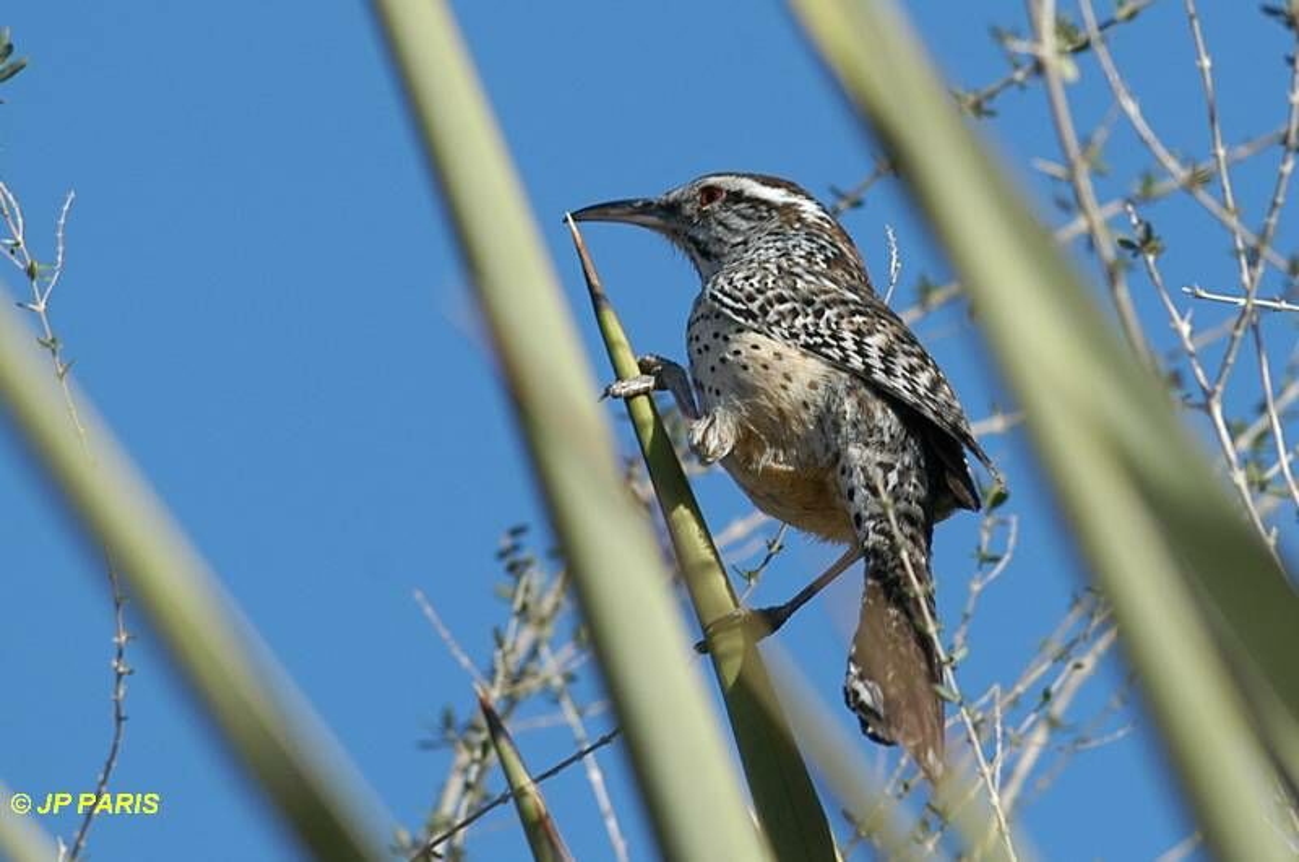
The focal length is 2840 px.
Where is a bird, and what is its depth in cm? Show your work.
Location: (820, 421)
Opposite edges: (713, 177), (942, 767)
Apparent span = √((942 − 713)² + (767 − 177)²) = 633 px
Physical span ≈ 14.0 cm
Distance = focal length × physical span ÷ apparent span = 2840 × 14.0 ÷ 633 = 62.8 cm
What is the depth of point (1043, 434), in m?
0.280
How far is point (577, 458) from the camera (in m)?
0.292
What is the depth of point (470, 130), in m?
0.292
